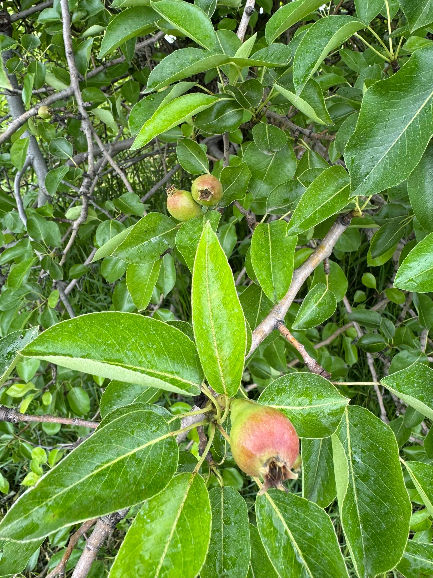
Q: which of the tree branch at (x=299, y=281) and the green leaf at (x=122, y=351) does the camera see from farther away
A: the tree branch
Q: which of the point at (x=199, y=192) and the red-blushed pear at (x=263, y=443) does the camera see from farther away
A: the point at (x=199, y=192)
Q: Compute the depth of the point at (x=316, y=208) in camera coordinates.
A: 28.1 cm
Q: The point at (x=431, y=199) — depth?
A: 27.7 cm
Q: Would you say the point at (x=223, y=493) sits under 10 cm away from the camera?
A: no
